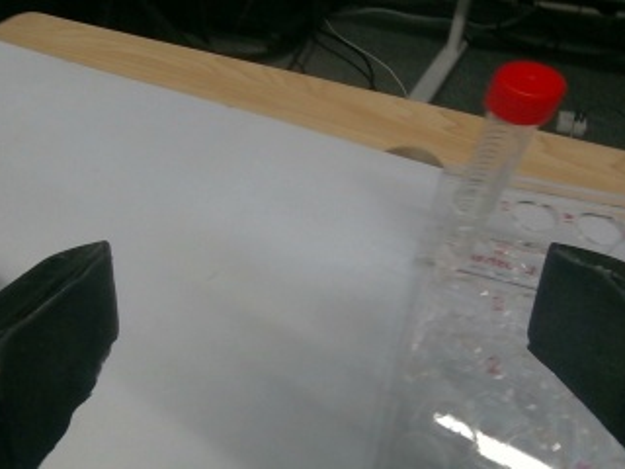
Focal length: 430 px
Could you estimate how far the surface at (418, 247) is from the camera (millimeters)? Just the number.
258
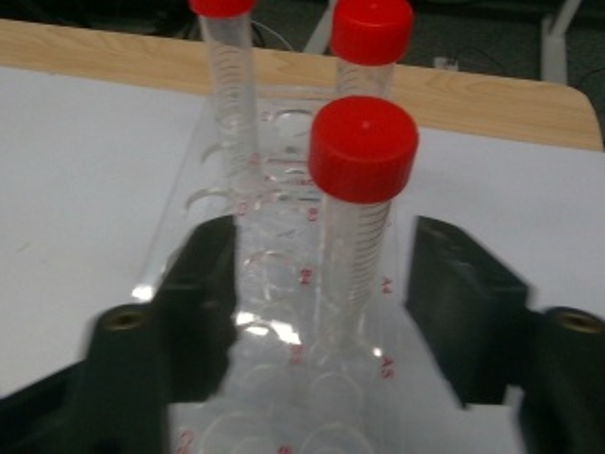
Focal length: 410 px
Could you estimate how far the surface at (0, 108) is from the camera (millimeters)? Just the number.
288
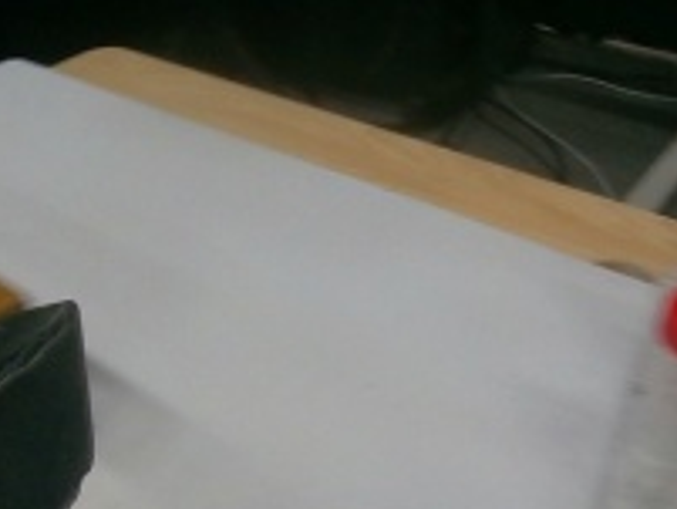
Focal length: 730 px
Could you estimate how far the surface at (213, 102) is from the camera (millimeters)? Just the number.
633
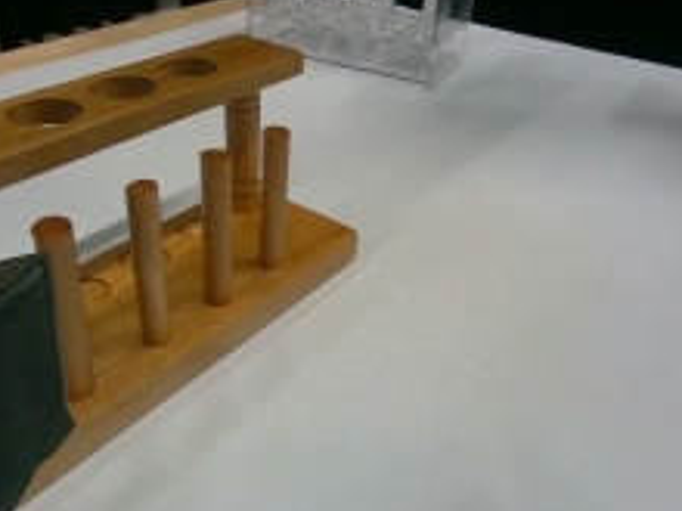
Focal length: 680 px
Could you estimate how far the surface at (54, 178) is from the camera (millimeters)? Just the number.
341
